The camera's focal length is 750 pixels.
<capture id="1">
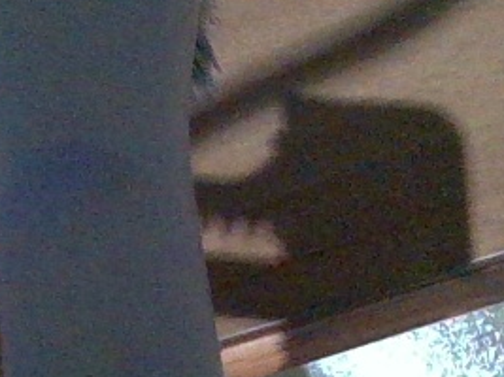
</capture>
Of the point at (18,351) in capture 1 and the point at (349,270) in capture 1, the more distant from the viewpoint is the point at (349,270) in capture 1.
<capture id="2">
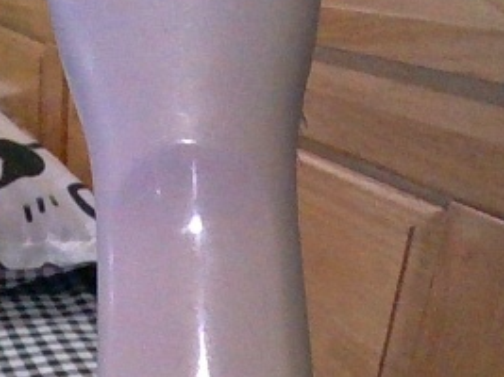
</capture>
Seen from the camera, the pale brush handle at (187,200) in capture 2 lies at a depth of 81 mm.
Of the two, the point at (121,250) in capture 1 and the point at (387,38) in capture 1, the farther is the point at (387,38) in capture 1.
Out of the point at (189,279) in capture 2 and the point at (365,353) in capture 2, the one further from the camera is the point at (365,353) in capture 2.
